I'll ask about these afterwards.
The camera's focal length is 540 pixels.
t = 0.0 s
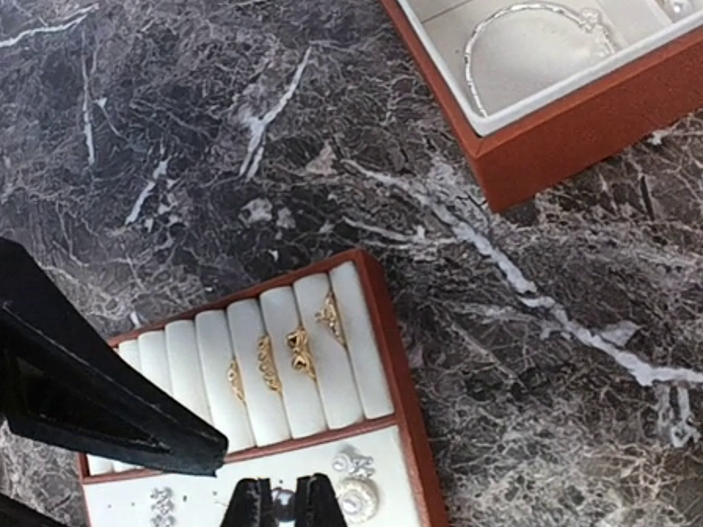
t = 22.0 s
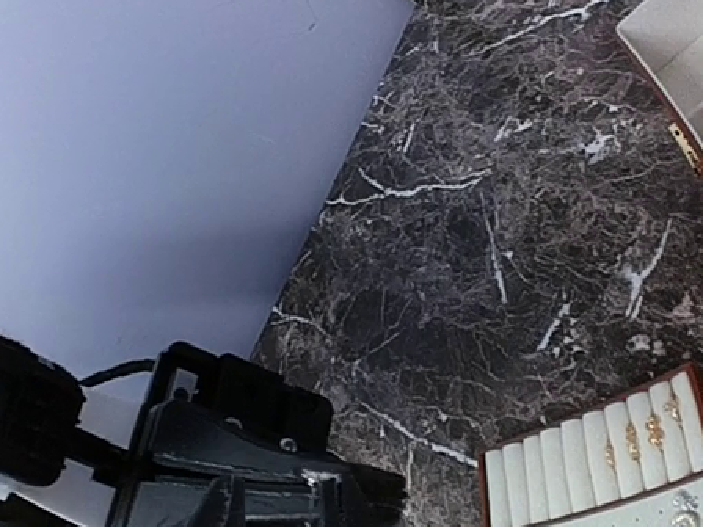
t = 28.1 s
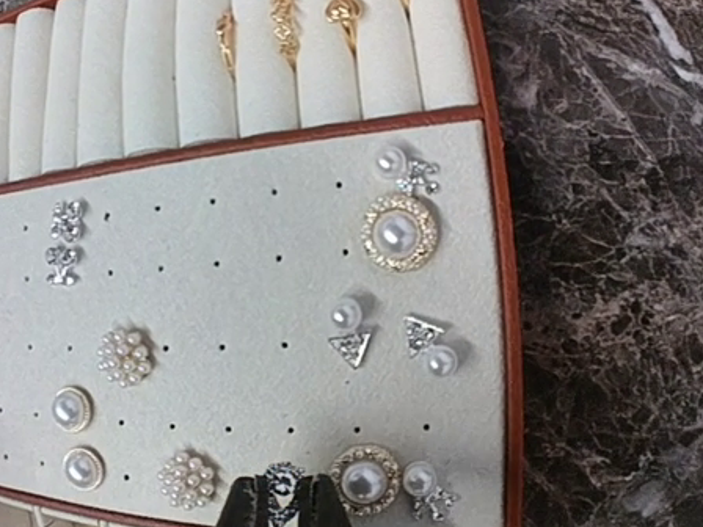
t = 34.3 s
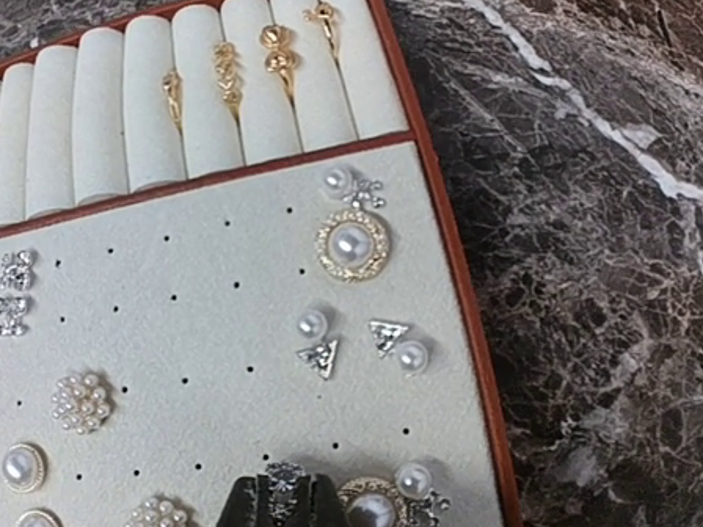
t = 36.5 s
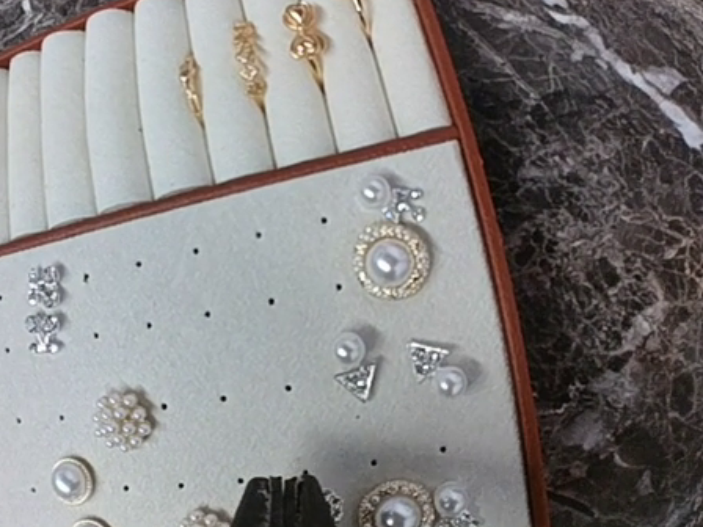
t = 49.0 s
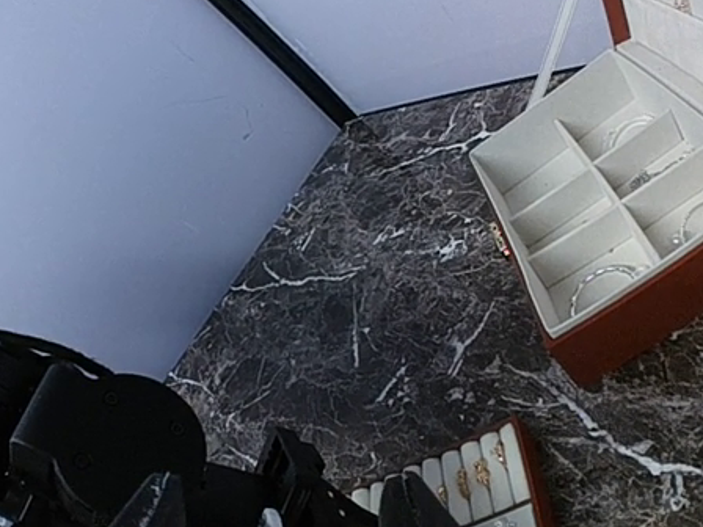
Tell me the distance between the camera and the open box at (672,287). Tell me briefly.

It's roughly 27.8 cm from the lens.

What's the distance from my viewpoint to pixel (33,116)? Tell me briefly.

Depth: 65.9 cm.

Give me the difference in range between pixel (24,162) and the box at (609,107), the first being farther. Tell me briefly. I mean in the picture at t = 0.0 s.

The gap is 16.6 cm.

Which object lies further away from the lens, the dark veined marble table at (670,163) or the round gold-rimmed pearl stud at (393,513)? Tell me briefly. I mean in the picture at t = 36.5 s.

I'd go with the dark veined marble table.

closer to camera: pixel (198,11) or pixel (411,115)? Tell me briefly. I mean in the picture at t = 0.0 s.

Pixel (411,115) is closer to the camera.

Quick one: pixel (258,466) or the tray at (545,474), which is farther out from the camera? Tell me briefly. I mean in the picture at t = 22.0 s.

The tray at (545,474) is farther.

